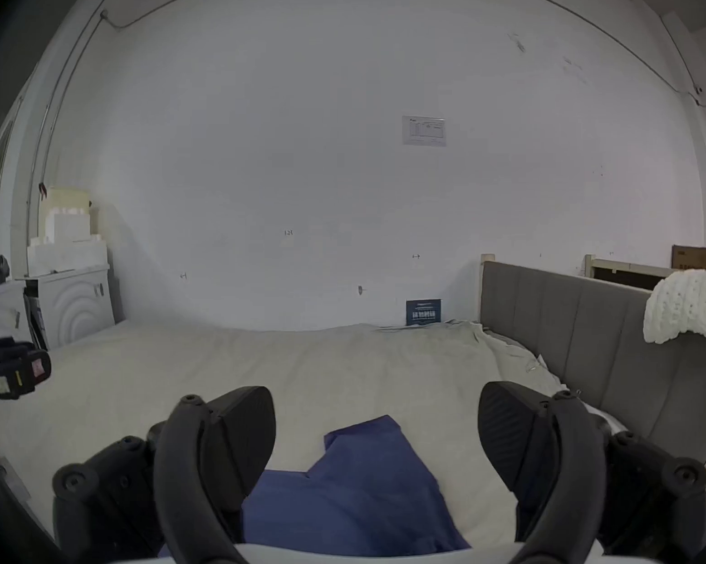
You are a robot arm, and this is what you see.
Q: Could you estimate how far the spot at pixel 408,164 is from the camera?
A: 1.130 m from the camera.
Q: How far off is the spot at pixel 440,109 from the spot at pixel 408,164?
A: Close to 0.365 m.
Q: Depth to the spot at pixel 440,109, please.
A: I'd estimate 1.073 m.
Q: How long would a straight line from the spot at pixel 374,490 to the spot at pixel 298,189 be?
A: My estimate is 1.174 m.
Q: What's the as-the-crow-flies distance from the spot at pixel 281,340 to the spot at pixel 361,159?
A: roughly 0.896 m
Q: Need depth of the spot at pixel 361,269 from the camera.
A: The spot at pixel 361,269 sits about 1.218 m away.
Q: Depth to the spot at pixel 361,159, please.
A: I'd say 1.133 m.
Q: Can you tell how far the spot at pixel 298,189 is from the camera?
A: Its depth is about 1.163 m.
